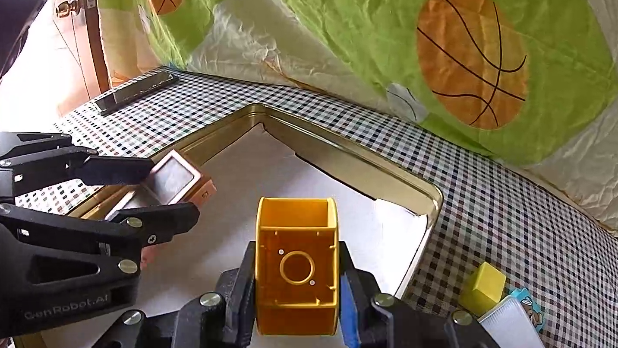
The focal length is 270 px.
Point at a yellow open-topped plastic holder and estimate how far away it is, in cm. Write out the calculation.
Location: (297, 258)
Edges: (255, 266), (338, 266)
Size in the image = 338 - 255 = 83 px
Actual size: about 3.2 cm
Distance from the camera = focal length * actual size / size in the image = 270 * 3.2 / 83 = 10.4 cm
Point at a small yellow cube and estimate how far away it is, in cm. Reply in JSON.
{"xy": [482, 291], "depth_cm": 14.2}
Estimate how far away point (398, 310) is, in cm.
7.2
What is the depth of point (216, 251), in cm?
18.2
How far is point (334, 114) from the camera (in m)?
0.353
